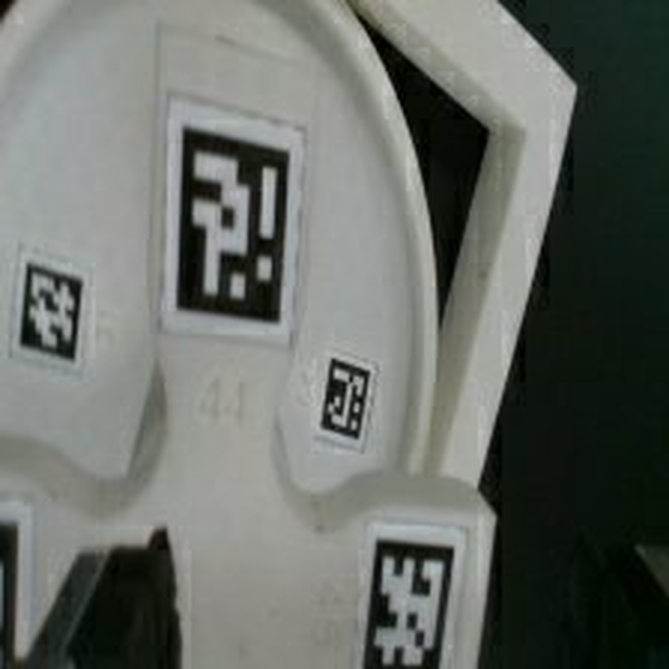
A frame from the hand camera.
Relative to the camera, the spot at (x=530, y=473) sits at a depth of 268 mm.
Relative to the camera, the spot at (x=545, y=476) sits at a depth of 271 mm.
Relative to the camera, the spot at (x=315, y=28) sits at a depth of 200 mm.
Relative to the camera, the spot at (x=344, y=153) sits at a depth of 213 mm.
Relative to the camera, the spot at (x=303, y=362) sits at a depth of 221 mm.
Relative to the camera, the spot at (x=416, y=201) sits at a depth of 213 mm.
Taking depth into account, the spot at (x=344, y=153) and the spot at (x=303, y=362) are 58 mm apart.
